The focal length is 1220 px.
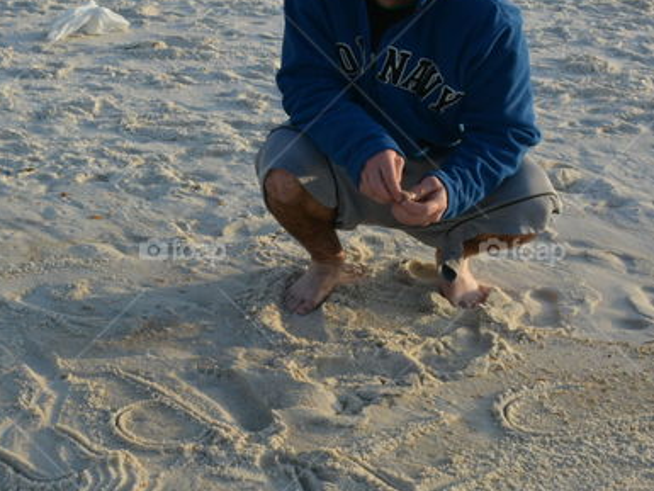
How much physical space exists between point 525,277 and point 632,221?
0.67m

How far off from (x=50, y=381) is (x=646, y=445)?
1.58 meters

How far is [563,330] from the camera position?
3791mm

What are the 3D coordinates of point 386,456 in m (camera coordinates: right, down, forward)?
(0.15, 0.53, 3.11)

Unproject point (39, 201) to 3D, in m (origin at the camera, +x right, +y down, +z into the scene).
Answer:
(-1.05, -0.16, 4.41)

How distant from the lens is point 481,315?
3799mm

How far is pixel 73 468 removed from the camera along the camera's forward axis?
9.75ft

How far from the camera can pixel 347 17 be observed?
3498 mm

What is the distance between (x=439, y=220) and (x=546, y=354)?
1.71 feet

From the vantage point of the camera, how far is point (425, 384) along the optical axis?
11.3 feet

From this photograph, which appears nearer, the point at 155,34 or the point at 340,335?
the point at 340,335

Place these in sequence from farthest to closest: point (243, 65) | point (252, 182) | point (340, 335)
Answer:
1. point (243, 65)
2. point (252, 182)
3. point (340, 335)

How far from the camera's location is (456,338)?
12.1 feet

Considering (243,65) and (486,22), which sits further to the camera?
(243,65)

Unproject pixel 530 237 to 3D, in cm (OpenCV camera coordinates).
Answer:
(60, -2, 377)

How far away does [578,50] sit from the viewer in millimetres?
6499

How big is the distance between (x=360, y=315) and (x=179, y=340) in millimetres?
571

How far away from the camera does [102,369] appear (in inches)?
134

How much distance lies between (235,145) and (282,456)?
7.24ft

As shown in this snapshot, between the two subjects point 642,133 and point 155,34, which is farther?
point 155,34

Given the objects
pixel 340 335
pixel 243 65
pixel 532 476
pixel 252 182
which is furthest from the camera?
pixel 243 65

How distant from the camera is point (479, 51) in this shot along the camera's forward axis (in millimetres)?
3405

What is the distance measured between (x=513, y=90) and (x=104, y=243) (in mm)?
1488
